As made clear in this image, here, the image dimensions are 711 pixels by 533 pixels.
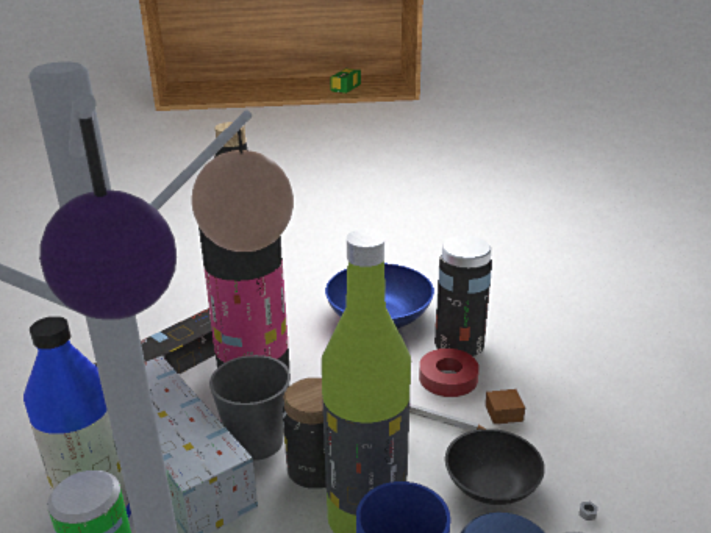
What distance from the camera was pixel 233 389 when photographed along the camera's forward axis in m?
0.799

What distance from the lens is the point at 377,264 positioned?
0.564 metres

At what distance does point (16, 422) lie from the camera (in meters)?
0.836

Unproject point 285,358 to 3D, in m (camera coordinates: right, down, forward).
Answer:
(-0.084, 0.111, 0.885)

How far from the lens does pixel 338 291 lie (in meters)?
1.030

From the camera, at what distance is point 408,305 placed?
1028 millimetres

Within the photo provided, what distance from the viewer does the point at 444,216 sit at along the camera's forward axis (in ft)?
4.247

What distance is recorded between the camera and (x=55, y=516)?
1.799 feet

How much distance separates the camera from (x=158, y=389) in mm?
778

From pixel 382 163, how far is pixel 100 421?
974 millimetres

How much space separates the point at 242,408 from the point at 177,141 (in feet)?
3.394

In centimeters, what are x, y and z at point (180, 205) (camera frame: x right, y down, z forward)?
(-31.5, -10.9, 134.3)

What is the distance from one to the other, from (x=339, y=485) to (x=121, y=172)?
101.6 centimetres

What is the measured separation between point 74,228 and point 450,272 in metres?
0.673

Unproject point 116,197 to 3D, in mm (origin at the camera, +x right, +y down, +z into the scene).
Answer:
(-76, -22, 237)

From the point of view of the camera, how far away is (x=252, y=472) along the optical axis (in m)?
0.696
